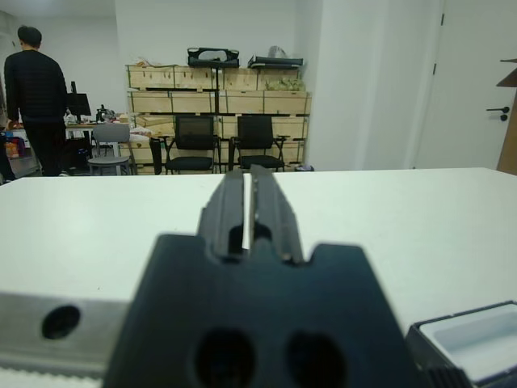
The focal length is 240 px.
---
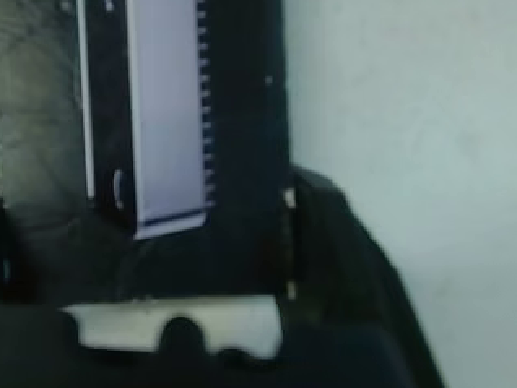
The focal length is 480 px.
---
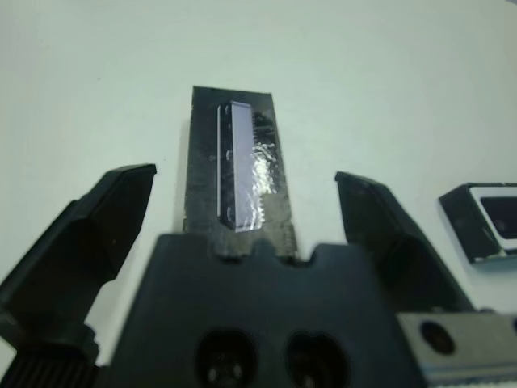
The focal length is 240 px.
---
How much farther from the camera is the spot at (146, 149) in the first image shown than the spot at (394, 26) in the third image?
7.0 feet.
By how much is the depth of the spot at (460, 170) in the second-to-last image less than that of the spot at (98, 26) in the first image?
9.8 feet.
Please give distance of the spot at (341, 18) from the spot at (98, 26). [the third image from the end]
10.0 feet.
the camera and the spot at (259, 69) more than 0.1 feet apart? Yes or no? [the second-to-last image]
Yes.
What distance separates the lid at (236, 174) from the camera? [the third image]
0.4 feet.
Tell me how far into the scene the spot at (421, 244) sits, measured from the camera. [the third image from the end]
1.1 feet.
